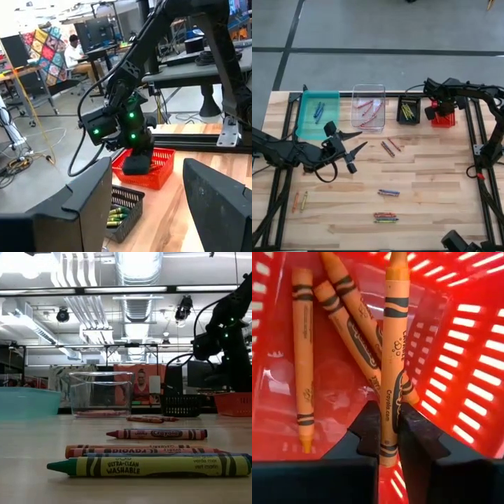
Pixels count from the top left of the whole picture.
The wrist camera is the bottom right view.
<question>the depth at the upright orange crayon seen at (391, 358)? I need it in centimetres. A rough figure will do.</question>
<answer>9 cm</answer>
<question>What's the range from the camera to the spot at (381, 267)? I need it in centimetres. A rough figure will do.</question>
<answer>11 cm</answer>
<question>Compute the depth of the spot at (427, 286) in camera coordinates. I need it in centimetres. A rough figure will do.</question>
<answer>12 cm</answer>
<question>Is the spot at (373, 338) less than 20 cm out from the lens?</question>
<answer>Yes</answer>
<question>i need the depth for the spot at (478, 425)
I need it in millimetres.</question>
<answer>103 mm</answer>
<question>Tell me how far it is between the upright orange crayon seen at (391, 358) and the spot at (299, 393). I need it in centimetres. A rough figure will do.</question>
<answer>5 cm</answer>
